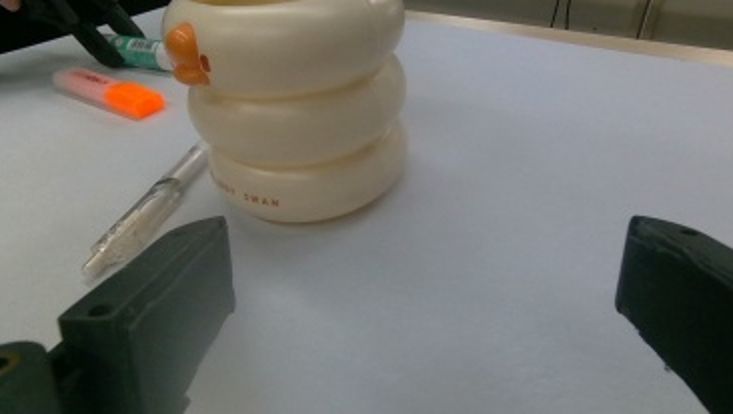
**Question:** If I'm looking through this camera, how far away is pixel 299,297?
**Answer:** 6.9 in

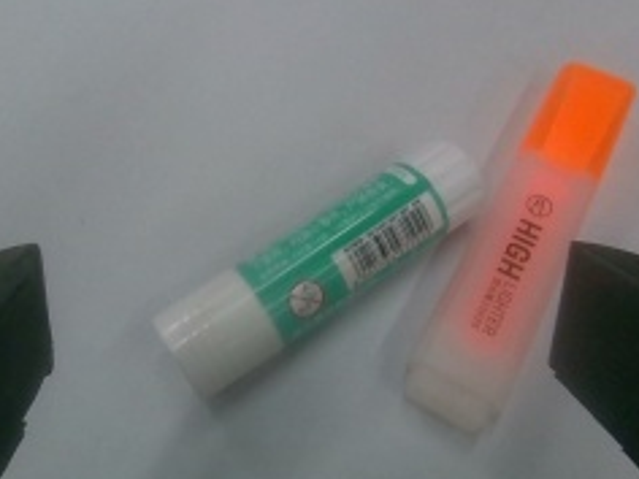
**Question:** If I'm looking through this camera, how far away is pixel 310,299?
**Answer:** 5.9 in

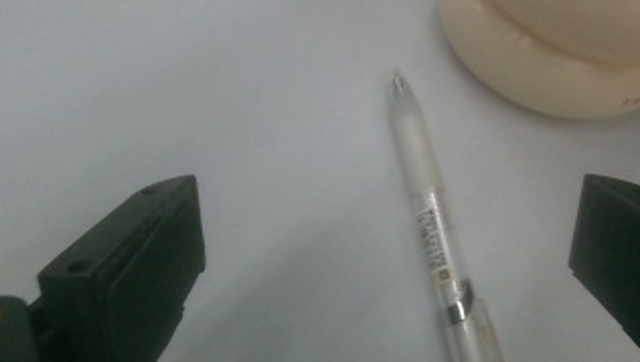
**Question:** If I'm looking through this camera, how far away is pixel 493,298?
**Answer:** 5.6 in

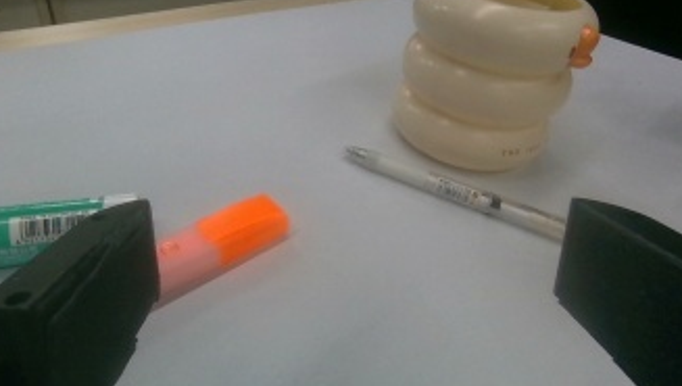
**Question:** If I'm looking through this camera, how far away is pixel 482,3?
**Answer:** 9.3 in

